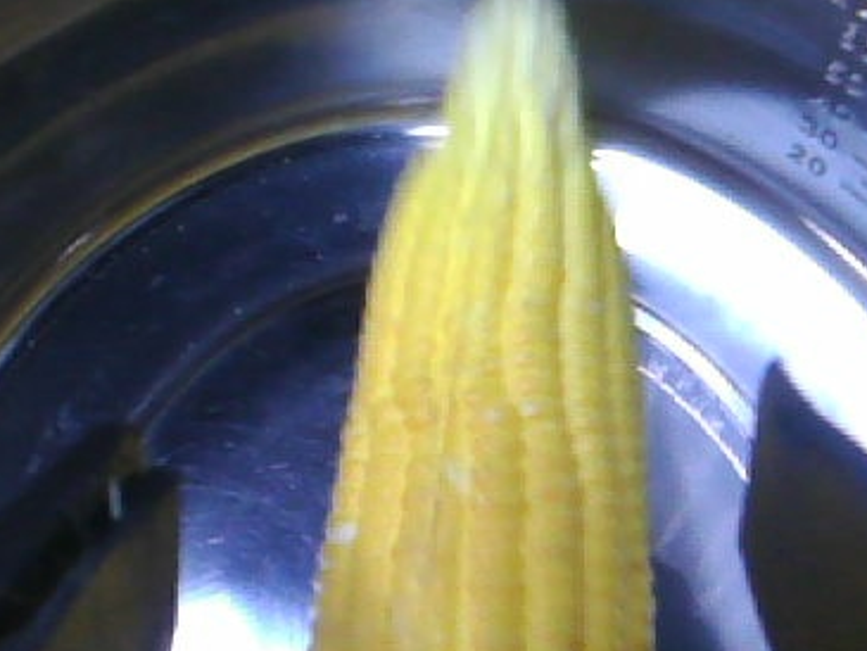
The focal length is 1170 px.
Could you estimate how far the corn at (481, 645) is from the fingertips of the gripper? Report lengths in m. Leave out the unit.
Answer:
0.020
